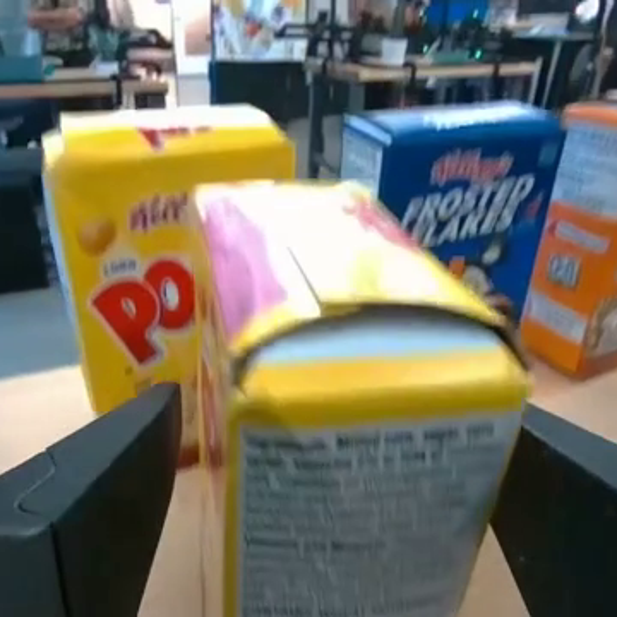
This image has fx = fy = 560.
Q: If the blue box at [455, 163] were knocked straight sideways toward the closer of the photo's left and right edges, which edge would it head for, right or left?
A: right
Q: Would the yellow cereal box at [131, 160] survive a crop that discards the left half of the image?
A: no
